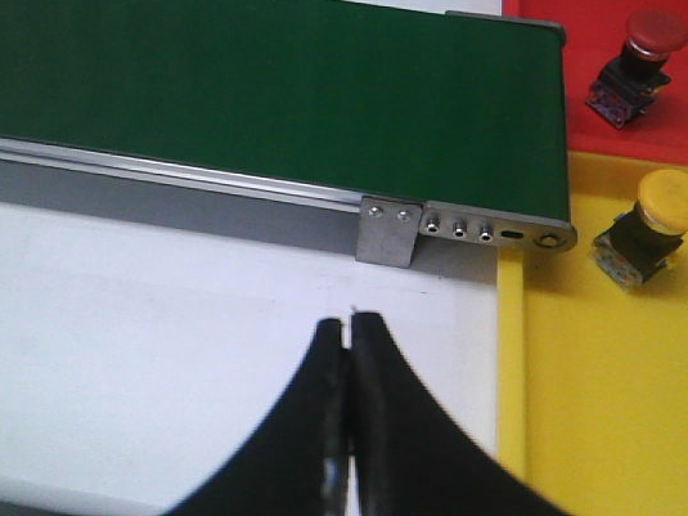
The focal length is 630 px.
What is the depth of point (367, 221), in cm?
35.1
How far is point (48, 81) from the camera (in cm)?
37.0
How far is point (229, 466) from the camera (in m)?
0.070
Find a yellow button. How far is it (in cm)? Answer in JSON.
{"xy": [675, 201], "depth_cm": 32.9}
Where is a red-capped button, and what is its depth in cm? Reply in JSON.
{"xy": [659, 32], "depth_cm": 39.9}
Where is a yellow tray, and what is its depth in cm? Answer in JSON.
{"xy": [629, 390], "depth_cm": 34.7}
